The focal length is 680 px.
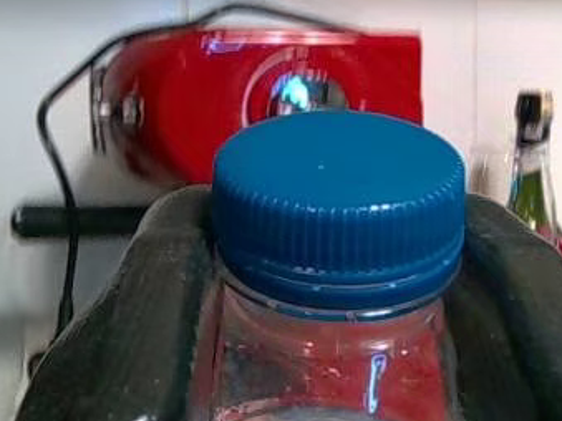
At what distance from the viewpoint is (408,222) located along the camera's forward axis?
69 mm

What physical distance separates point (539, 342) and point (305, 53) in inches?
14.50

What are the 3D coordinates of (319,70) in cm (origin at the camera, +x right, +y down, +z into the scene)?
(2.4, -8.8, 41.7)

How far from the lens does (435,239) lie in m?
0.071

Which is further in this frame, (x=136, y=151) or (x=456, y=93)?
(x=456, y=93)

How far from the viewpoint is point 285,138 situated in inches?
3.36

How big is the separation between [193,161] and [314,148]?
33.5 cm

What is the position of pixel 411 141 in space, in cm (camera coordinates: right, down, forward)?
(1.6, -0.8, 8.3)

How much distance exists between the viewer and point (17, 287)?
60.6 cm

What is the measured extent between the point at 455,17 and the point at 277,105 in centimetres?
33.5

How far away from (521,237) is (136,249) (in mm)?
43

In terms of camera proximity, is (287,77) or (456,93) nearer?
(287,77)

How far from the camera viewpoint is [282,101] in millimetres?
414

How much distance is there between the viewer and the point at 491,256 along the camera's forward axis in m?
0.074

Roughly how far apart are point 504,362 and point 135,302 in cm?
3.6

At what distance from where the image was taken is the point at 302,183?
73 mm

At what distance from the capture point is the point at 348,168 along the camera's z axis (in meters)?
0.076

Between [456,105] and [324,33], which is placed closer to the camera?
[324,33]

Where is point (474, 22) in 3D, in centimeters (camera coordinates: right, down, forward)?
(19.8, -19.1, 67.4)

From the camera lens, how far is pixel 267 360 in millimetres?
79

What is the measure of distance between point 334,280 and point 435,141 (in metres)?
0.024
